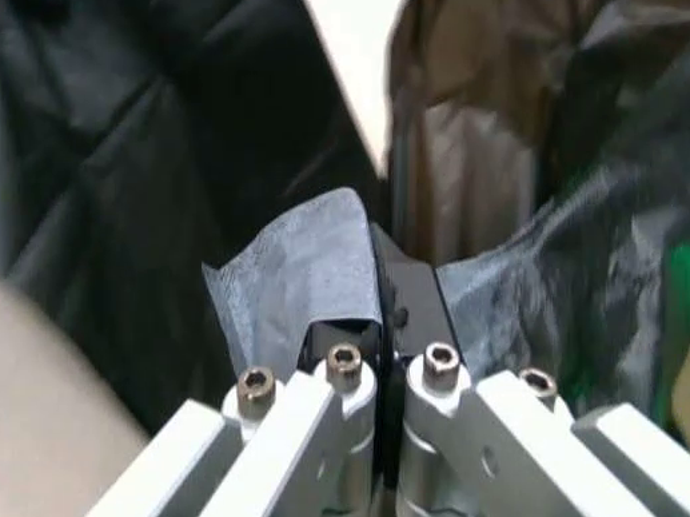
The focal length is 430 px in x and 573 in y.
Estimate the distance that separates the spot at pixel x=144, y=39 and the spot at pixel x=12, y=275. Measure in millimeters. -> Around 156 millimeters
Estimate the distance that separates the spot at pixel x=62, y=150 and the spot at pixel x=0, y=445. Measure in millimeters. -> Around 131 millimeters
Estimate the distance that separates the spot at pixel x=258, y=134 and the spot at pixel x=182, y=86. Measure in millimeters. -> Around 63 millimeters
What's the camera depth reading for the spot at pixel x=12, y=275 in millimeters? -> Around 192 millimeters
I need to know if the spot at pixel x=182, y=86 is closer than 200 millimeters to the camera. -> No
